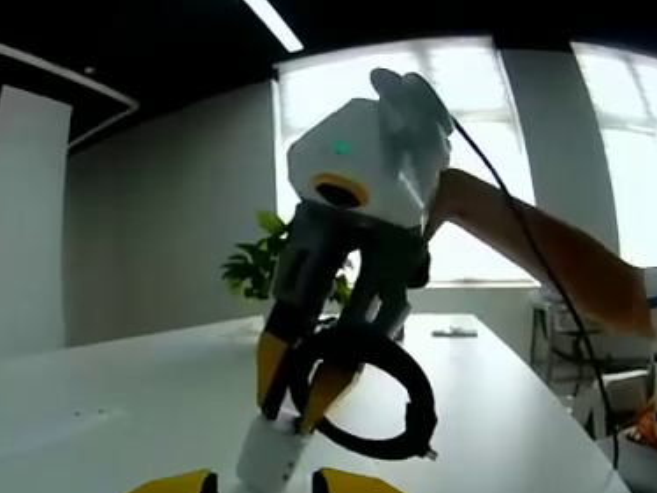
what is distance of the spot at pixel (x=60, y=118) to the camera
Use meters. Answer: 2.34 m
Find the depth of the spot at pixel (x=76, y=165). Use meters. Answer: 3.32 m
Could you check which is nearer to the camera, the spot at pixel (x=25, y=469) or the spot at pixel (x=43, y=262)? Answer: The spot at pixel (x=25, y=469)
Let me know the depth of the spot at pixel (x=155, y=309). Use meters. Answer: 2.83 m
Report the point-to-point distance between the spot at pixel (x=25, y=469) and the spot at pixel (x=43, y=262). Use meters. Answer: 2.69 m
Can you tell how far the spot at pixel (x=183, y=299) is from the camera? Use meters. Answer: 2.77 m
